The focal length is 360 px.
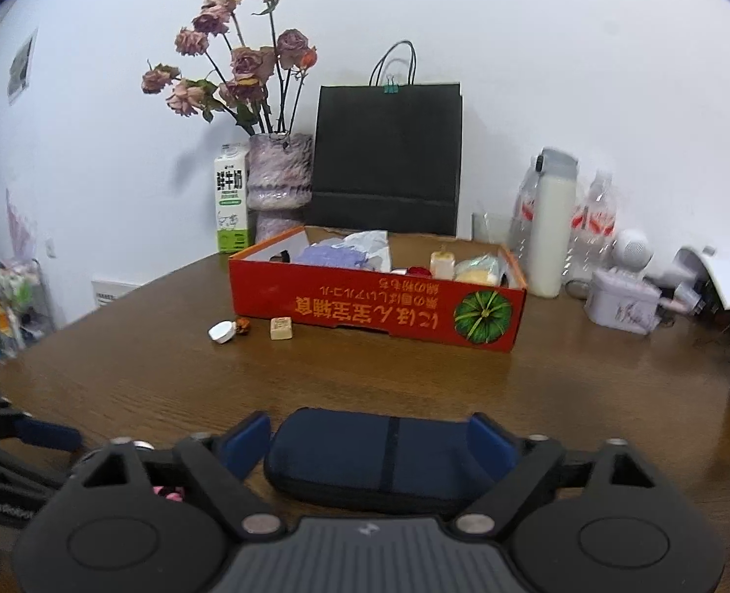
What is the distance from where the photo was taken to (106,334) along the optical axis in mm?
366

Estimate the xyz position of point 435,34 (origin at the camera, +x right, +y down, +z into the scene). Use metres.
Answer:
(0.129, -0.502, 0.550)

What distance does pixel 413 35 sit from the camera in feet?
1.845

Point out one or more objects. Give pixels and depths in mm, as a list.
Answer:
- black paper shopping bag [386,154]: 566 mm
- round brown wooden table [124,369]: 300 mm
- red cardboard box [374,311]: 371 mm
- navy pouch [369,459]: 181 mm
- milk carton [231,204]: 689 mm
- white flask [550,222]: 487 mm

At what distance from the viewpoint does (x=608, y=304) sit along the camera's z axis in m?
0.422

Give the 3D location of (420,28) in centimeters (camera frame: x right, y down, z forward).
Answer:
(10.2, -51.8, 55.3)

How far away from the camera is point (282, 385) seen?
292 millimetres

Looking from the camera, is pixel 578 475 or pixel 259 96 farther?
pixel 259 96

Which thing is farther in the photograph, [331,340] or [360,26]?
[360,26]

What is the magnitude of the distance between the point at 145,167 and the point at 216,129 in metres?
0.288

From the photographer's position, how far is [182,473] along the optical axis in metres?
0.072

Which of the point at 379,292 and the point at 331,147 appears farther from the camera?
the point at 331,147

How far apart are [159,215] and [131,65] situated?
497 millimetres

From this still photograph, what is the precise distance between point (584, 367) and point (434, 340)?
16.5cm

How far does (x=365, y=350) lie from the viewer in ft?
1.151

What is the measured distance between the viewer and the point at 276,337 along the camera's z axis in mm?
366

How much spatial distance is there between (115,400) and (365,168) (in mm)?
495

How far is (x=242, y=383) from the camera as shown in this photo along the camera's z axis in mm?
291
